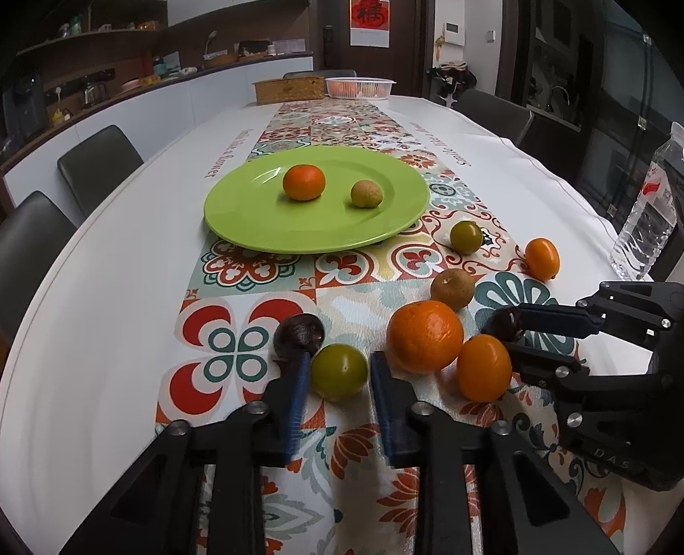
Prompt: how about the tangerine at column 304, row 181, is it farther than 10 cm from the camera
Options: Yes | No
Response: Yes

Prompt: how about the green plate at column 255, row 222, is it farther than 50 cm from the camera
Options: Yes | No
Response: No

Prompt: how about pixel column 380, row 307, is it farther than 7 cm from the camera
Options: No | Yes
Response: Yes

